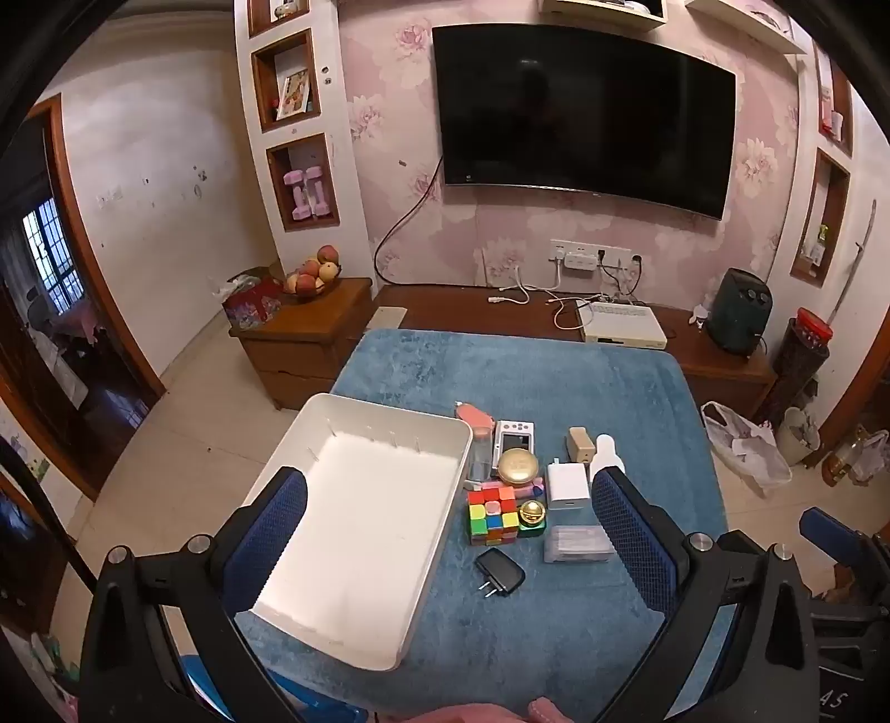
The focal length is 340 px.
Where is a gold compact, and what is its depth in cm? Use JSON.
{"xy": [519, 466], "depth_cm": 40.6}
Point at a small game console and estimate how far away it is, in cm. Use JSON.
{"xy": [515, 437], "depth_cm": 46.2}
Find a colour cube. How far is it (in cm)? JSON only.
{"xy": [494, 515], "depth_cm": 35.0}
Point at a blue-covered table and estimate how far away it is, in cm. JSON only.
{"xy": [584, 390], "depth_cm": 53.7}
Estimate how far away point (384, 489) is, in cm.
43.0
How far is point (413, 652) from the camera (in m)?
0.273
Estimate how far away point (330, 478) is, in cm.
44.4
